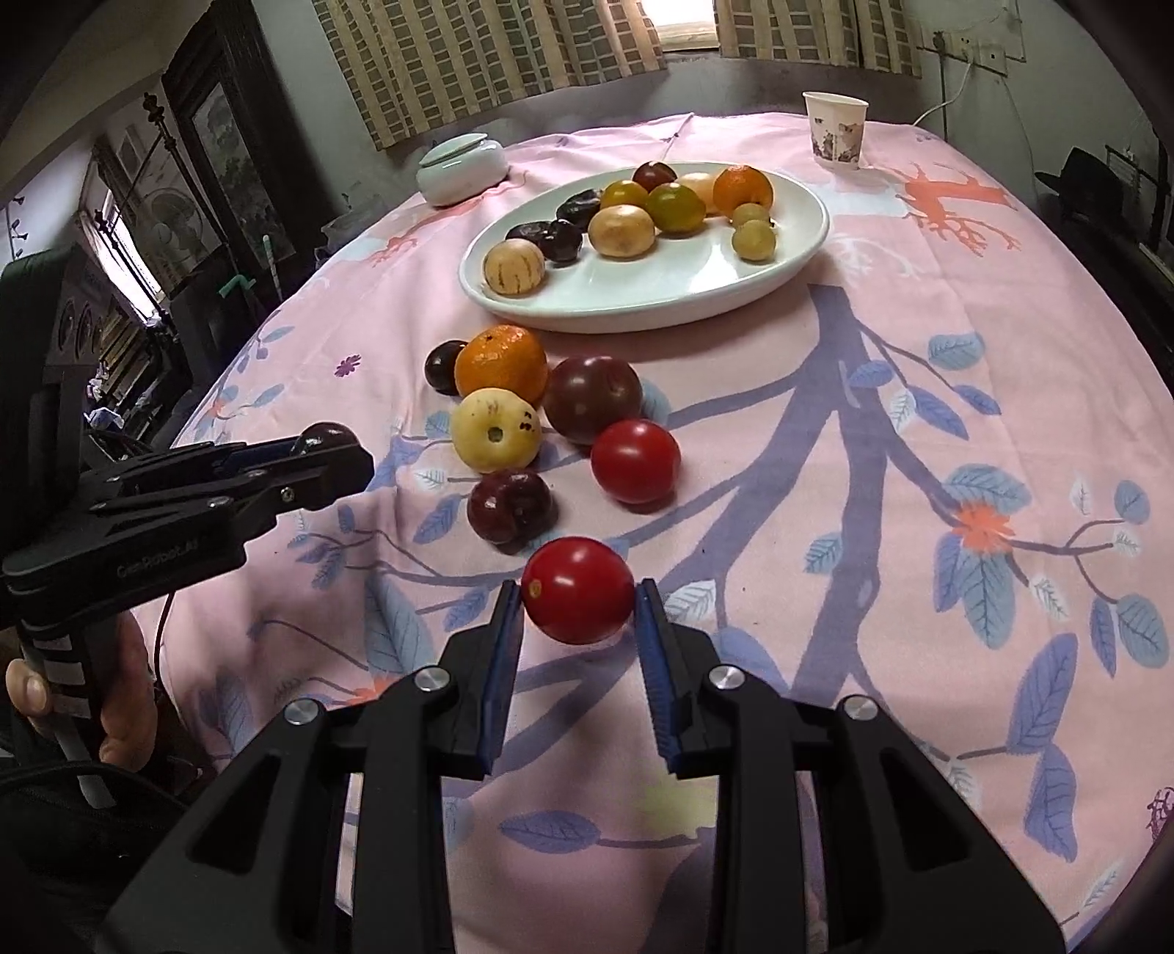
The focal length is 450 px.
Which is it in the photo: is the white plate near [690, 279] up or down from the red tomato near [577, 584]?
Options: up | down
up
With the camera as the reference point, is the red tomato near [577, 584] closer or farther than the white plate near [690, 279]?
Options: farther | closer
closer
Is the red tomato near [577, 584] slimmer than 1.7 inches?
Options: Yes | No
Yes
